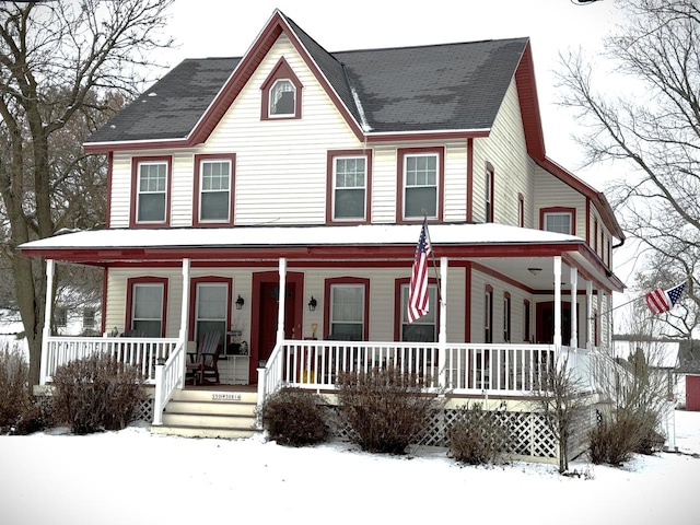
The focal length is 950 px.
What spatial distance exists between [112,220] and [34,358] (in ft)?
15.1

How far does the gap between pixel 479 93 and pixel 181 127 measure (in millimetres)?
6537

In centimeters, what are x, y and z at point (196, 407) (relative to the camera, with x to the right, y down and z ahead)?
(-278, 262, 1723)

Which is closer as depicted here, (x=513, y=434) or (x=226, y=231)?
(x=513, y=434)

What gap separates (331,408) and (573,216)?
11.4 meters

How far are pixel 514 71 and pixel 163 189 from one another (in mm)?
8087

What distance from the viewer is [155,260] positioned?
62.3 feet

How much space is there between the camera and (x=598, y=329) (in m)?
26.4

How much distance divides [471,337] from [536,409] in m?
3.57

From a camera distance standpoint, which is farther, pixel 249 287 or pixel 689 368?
pixel 689 368

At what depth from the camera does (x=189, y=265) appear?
745 inches

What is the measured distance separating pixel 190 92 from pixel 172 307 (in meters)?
5.49

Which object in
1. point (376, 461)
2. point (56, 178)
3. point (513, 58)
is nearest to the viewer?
point (376, 461)

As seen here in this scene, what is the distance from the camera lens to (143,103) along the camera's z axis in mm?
22531

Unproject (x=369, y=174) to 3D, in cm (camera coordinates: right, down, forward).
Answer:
(39, -180, 1952)

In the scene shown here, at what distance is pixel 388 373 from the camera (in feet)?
51.0

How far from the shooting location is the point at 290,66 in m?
20.1

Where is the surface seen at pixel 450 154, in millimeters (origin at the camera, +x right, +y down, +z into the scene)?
(2000, -2153, 19031)

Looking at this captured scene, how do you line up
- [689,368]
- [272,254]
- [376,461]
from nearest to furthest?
[376,461] → [272,254] → [689,368]

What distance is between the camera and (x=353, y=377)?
15.7 metres

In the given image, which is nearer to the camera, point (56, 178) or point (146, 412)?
point (146, 412)

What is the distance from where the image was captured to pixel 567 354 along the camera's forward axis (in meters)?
16.2

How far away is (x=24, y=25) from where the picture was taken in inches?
937
